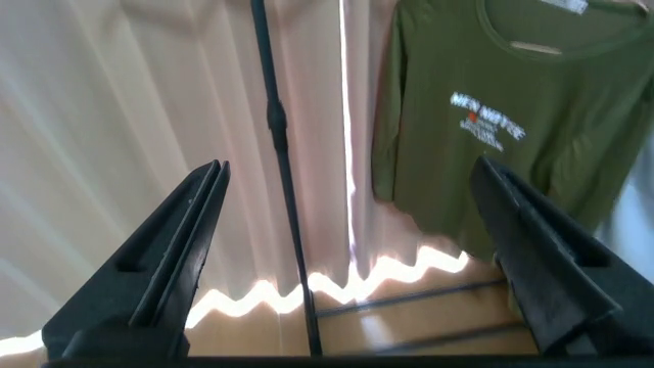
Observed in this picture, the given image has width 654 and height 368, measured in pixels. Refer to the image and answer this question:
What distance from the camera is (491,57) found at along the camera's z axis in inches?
21.67

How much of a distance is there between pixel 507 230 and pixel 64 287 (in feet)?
4.385

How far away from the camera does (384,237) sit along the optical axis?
45.61 inches

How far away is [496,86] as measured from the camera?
1.862ft

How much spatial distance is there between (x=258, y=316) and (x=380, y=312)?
453mm

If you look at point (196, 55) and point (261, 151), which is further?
point (261, 151)

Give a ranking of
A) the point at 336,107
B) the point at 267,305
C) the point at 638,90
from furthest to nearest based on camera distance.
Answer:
the point at 267,305 > the point at 336,107 > the point at 638,90

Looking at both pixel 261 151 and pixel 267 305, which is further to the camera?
pixel 267 305

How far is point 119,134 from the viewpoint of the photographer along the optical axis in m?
0.769

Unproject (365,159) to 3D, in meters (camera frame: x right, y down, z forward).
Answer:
(0.108, -0.069, 0.864)

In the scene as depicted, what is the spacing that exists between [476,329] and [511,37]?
0.909 m

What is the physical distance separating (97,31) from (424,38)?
2.016 ft

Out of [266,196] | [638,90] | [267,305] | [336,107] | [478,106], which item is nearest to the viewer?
[638,90]

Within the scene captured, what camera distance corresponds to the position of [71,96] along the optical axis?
26.59 inches

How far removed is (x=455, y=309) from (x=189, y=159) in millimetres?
968

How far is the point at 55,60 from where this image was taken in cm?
62.9

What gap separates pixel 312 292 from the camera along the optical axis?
1244 mm

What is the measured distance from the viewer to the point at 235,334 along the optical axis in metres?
1.194

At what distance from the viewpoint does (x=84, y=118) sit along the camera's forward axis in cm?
71.2

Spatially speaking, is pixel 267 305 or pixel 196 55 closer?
pixel 196 55

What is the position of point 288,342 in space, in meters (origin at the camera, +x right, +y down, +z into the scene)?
(-0.121, 0.542, 1.151)

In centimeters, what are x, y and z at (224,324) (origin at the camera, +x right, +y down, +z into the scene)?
(-36.7, 51.0, 122.6)

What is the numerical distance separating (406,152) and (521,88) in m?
0.307
